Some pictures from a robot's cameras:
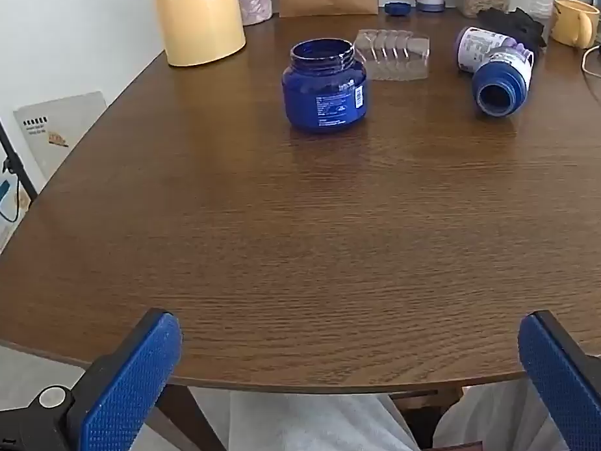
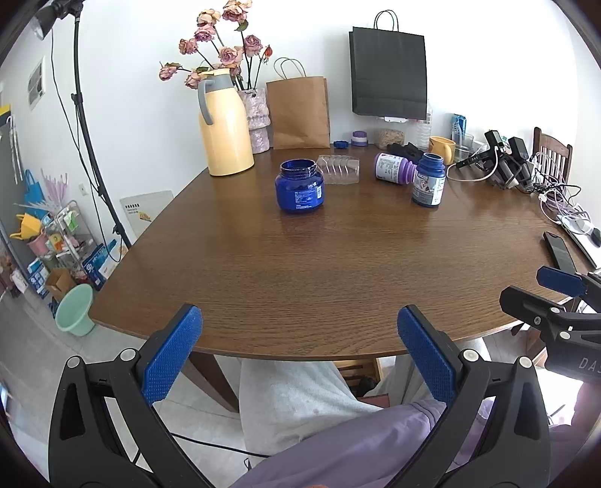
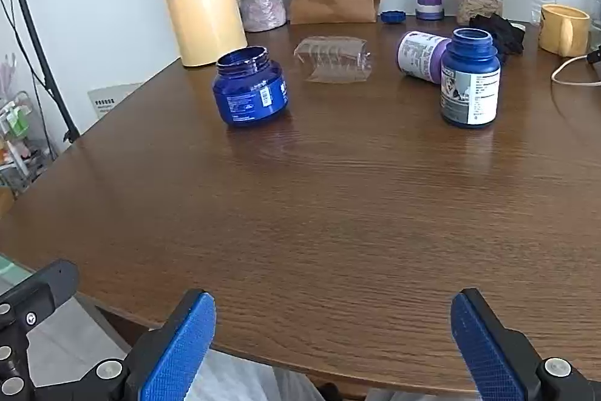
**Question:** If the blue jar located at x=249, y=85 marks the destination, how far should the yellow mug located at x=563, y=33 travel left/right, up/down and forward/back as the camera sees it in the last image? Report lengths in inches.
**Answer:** 18.6in left, then 5.5in down, then 3.3in back

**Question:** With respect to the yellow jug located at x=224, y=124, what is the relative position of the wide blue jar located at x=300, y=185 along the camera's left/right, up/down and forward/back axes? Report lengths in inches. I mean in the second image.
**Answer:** 7.8in right, then 8.6in down, then 6.2in back

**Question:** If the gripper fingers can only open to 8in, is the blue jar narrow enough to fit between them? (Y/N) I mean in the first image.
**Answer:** Y

